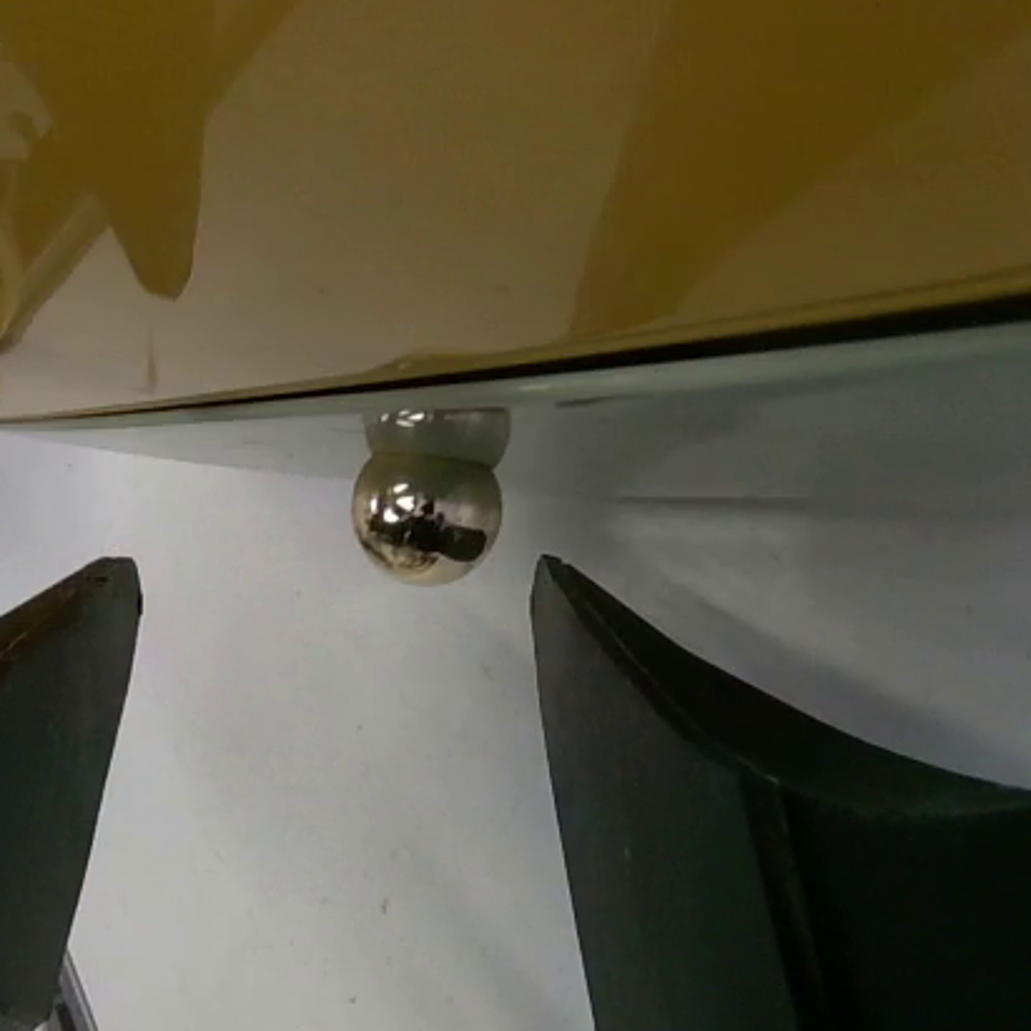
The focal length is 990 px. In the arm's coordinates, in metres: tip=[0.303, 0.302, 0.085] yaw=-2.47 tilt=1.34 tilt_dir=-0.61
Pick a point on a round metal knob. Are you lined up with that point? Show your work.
Round metal knob: at (427, 512)
Going straight down, the gripper lands at: (608, 634)
Offset right in the picture ≈ 0.015 m (as if seen from straight overhead; perspective puts the point's pixel left of the landing spot)
Offset up in the picture ≈ 0.010 m
Picture right, in the arm's axes = (cos(yaw), sin(yaw)) = (cos(-2.47), sin(-2.47)) = (-0.783, -0.622)
Picture up, in the arm's axes = (-sin(yaw), cos(yaw)) = (0.622, -0.783)
Move = offset right * picture right + offset up * picture up = 0.015 * (-0.783, -0.622) + 0.010 * (0.622, -0.783) = (-0.006, -0.017) m
Goal = tip + move = (0.303, 0.302) + (-0.006, -0.017) = (0.297, 0.285) m
Distance to move = sqrt((-0.006)^2 + (-0.017)^2) = 0.018 m
Lined up (within 0.02 m)? 0.018 < 0.02, so yes
